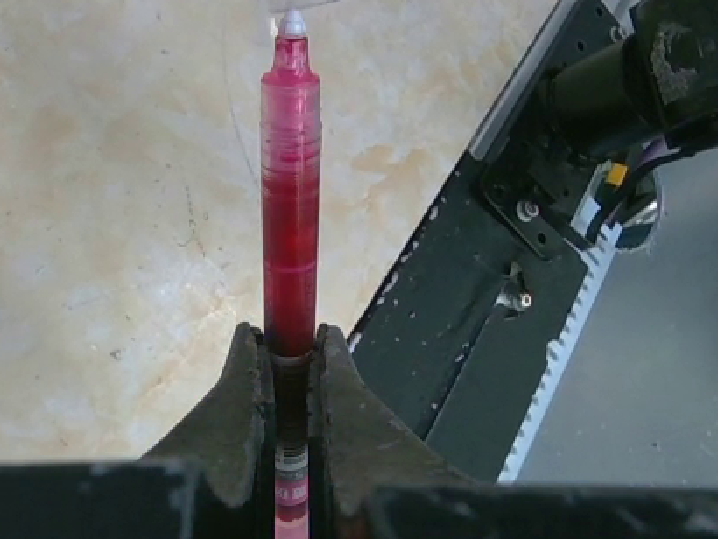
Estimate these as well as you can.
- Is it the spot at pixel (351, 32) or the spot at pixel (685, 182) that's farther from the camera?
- The spot at pixel (685, 182).
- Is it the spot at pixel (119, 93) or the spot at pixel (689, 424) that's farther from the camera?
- The spot at pixel (689, 424).
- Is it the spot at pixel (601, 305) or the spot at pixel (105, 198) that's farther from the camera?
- The spot at pixel (601, 305).
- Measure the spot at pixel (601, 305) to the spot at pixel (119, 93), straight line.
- 32.1 centimeters.
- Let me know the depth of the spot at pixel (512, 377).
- 39.5 centimeters.
